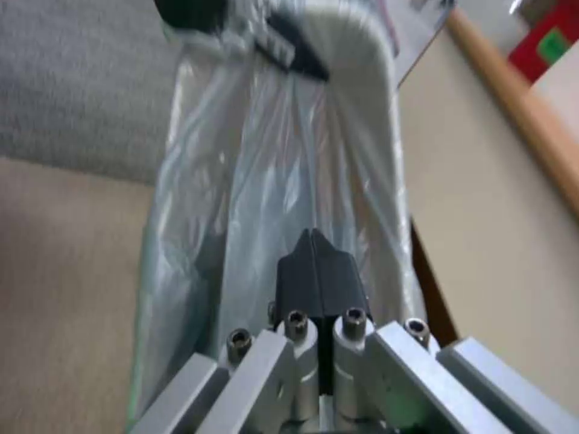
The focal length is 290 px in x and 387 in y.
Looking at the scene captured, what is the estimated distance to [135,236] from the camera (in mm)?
507

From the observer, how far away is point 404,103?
0.466 meters
